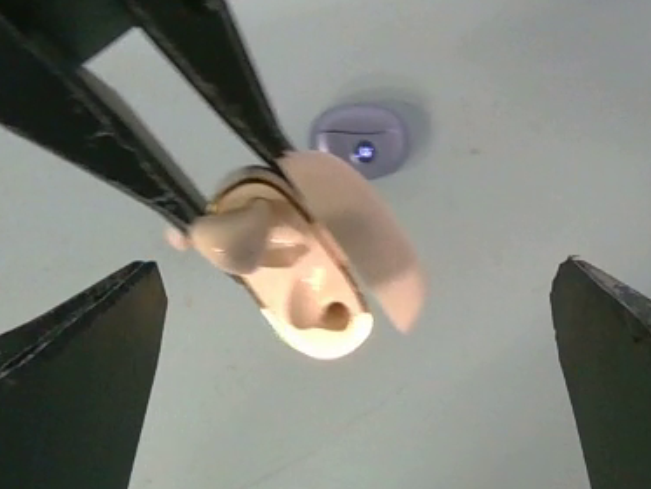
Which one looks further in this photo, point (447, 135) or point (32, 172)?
point (447, 135)

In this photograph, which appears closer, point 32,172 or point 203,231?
point 203,231

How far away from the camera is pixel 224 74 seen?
0.17 meters

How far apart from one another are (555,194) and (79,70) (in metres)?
0.42

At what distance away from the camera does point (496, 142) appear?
0.51 metres

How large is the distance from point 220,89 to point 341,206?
40 millimetres

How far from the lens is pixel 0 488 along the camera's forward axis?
0.09 m

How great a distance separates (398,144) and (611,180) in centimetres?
16.9

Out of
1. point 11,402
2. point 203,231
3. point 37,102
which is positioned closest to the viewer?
point 11,402

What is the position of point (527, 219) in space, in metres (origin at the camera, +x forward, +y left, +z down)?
(0.514, -0.140, -0.018)

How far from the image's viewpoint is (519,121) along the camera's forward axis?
0.51m

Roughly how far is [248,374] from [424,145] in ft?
0.61

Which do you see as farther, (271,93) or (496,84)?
(496,84)

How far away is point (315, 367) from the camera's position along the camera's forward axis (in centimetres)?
48.3

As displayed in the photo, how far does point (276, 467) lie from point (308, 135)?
20.8 cm

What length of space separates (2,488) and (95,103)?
0.10m

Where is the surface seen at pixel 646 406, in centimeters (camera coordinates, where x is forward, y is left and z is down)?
(10.1, -4.4, 2.2)

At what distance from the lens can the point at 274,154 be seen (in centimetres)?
18.9

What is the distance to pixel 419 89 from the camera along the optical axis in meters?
0.50

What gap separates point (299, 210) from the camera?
0.593 ft

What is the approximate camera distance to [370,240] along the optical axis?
18.0cm

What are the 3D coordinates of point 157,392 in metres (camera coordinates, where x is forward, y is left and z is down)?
(0.463, 0.100, 0.088)

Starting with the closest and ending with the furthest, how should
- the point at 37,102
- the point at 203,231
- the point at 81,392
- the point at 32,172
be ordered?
the point at 81,392, the point at 37,102, the point at 203,231, the point at 32,172
